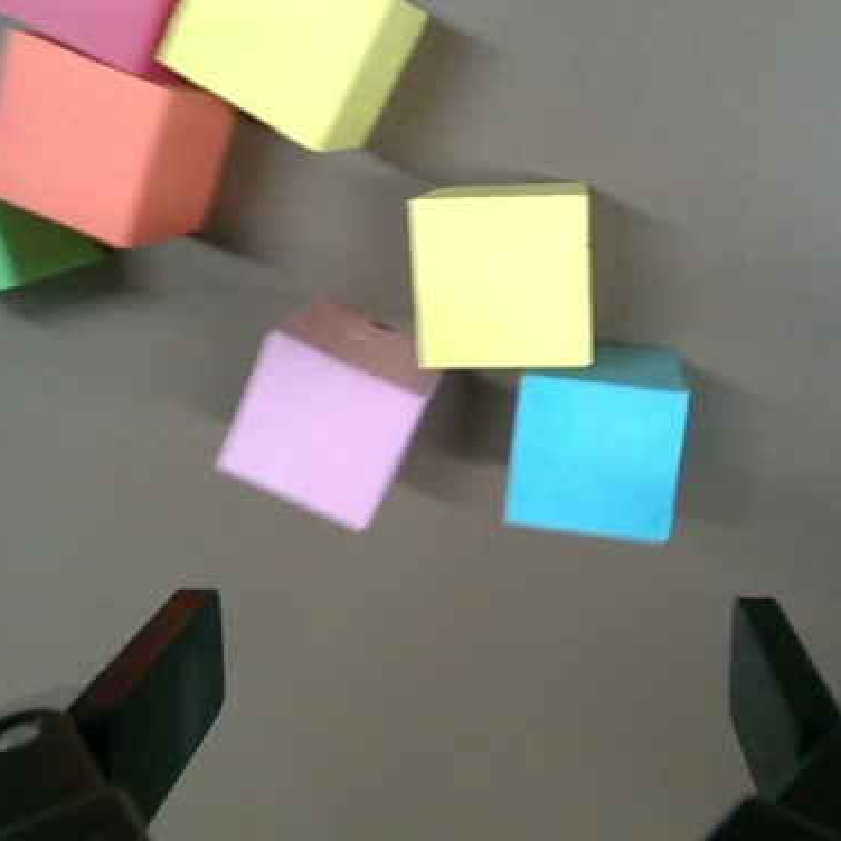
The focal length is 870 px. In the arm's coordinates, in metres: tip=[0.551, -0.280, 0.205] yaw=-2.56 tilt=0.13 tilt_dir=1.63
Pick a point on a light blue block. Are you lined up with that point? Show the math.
Light blue block: at (598, 443)
Spot straight below the gripper: (530, 403)
Error right in the picture ≈ 0.025 m
Error up in the picture ≈ -0.015 m
Picture right, in the arm's axes = (cos(yaw), sin(yaw)) = (cos(-2.56), sin(-2.56)) = (-0.836, -0.549)
Picture up, in the arm's axes = (-sin(yaw), cos(yaw)) = (0.549, -0.836)
Move = error right × picture right + error up × picture up = 0.025 × (-0.836, -0.549) + (-0.015) × (0.549, -0.836) = (-0.029, -0.001) m
Goal = tip + move = (0.551, -0.280) + (-0.029, -0.001) = (0.522, -0.281) m
Length of the move = √((-0.029)² + (-0.001)²) = 0.029 m
Lined up (within 0.02 m)? 0.029 ≥ 0.02, so no
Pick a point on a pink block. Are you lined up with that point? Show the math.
Pink block: at (338, 392)
Spot straight below the gripper: (530, 403)
Error right in the picture ≈ -0.069 m
Error up in the picture ≈ 0.005 m
Picture right, in the arm's axes = (cos(yaw), sin(yaw)) = (cos(-2.56), sin(-2.56)) = (-0.836, -0.549)
Picture up, in the arm's axes = (-sin(yaw), cos(yaw)) = (0.549, -0.836)
Move = error right × picture right + error up × picture up = -0.069 × (-0.836, -0.549) + 0.005 × (0.549, -0.836) = (0.060, 0.034) m
Goal = tip + move = (0.551, -0.280) + (0.060, 0.034) = (0.611, -0.246) m
Length of the move = √(0.060² + 0.034²) = 0.069 m
Lined up (within 0.02 m)? 0.069 ≥ 0.02, so no
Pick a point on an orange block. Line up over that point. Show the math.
Orange block: at (110, 153)
Spot straight below the gripper: (530, 403)
Error right in the picture ≈ -0.145 m
Error up in the picture ≈ 0.091 m
Picture right, in the arm's axes = (cos(yaw), sin(yaw)) = (cos(-2.56), sin(-2.56)) = (-0.836, -0.549)
Picture up, in the arm's axes = (-sin(yaw), cos(yaw)) = (0.549, -0.836)
Move = error right × picture right + error up × picture up = -0.145 × (-0.836, -0.549) + 0.091 × (0.549, -0.836) = (0.171, 0.004) m
Goal = tip + move = (0.551, -0.280) + (0.171, 0.004) = (0.722, -0.276) m
Length of the move = √(0.171² + 0.004²) = 0.171 m
Lined up to begin with (within 0.02 m)? 0.171 ≥ 0.02, so no
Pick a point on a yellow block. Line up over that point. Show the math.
Yellow block: at (280, 30)
Spot straight below the gripper: (530, 403)
Error right in the picture ≈ -0.082 m
Error up in the picture ≈ 0.130 m
Picture right, in the arm's axes = (cos(yaw), sin(yaw)) = (cos(-2.56), sin(-2.56)) = (-0.836, -0.549)
Picture up, in the arm's axes = (-sin(yaw), cos(yaw)) = (0.549, -0.836)
Move = error right × picture right + error up × picture up = -0.082 × (-0.836, -0.549) + 0.130 × (0.549, -0.836) = (0.140, -0.064) m
Goal = tip + move = (0.551, -0.280) + (0.140, -0.064) = (0.691, -0.344) m
Length of the move = √(0.140² + (-0.064)²) = 0.154 m
Lined up to begin with (within 0.02 m)? 0.154 ≥ 0.02, so no
